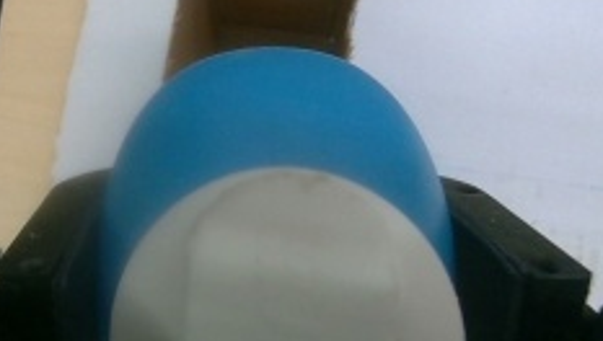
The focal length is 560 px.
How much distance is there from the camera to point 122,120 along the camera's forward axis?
1.530 feet

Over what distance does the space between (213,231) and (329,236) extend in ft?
0.044

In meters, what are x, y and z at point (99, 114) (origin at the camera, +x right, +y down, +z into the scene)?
(-0.175, -0.049, 0.466)

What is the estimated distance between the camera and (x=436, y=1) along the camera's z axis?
47.4 cm

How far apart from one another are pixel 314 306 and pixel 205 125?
0.107 feet

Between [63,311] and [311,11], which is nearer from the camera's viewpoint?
[63,311]

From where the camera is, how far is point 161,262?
6.4 centimetres

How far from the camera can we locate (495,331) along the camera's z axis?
0.083 metres

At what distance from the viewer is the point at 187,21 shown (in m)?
0.333

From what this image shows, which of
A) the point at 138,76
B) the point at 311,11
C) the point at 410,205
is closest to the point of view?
the point at 410,205

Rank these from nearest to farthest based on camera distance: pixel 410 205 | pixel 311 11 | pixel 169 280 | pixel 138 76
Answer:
pixel 169 280 < pixel 410 205 < pixel 311 11 < pixel 138 76

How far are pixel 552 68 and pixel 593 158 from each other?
0.076m

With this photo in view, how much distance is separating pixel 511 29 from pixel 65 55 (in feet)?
1.227

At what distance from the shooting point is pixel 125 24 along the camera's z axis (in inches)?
18.49

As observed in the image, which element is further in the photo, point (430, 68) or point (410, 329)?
point (430, 68)

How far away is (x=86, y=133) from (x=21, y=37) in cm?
11.6

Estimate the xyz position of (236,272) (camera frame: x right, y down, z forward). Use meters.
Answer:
(-0.007, 0.011, 0.062)

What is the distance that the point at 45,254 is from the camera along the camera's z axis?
0.071 m

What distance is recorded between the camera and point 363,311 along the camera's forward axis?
0.063 m

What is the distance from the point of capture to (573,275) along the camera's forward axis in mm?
79

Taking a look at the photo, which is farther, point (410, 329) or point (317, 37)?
point (317, 37)

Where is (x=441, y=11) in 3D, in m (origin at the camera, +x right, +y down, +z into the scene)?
(0.109, -0.127, 0.473)
